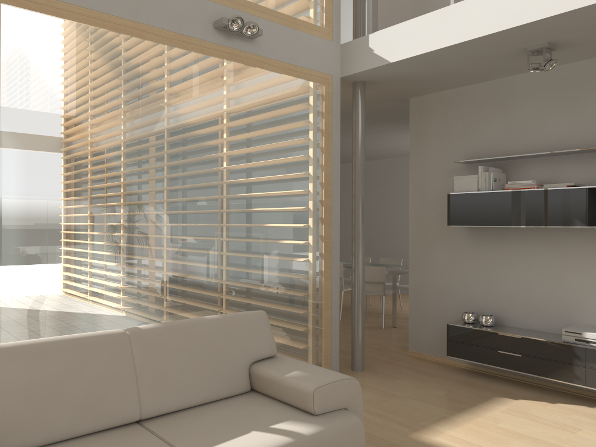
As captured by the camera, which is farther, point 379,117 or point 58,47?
point 379,117

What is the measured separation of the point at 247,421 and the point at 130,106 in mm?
2126

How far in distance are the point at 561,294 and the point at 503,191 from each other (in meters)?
0.98

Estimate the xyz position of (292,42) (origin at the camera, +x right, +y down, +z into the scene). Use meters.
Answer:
(-0.05, -1.51, 4.30)

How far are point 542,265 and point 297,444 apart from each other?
3048mm

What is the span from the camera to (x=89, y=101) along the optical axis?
126 inches

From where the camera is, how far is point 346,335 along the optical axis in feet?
20.8

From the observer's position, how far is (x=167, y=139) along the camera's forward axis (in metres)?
3.56

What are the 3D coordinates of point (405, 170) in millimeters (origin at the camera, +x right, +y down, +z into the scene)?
(2120, -1046, 10134)

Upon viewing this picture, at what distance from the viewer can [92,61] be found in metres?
3.22

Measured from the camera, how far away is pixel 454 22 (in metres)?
3.81

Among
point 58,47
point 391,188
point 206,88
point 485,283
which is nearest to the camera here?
point 58,47

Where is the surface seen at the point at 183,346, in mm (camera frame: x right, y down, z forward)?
(-598, 641, 2687)

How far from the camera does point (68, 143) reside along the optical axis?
3.13 metres

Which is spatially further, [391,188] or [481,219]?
[391,188]

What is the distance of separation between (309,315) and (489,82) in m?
2.70

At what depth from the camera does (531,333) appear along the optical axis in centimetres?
431

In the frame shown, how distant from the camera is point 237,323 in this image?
295 cm

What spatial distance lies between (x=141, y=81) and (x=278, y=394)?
7.18 ft

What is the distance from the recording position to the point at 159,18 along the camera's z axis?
3.52 m

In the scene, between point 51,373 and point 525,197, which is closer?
point 51,373

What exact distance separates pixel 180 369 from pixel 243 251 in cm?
147

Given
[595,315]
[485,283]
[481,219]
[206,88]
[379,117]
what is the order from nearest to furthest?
[206,88], [595,315], [481,219], [485,283], [379,117]
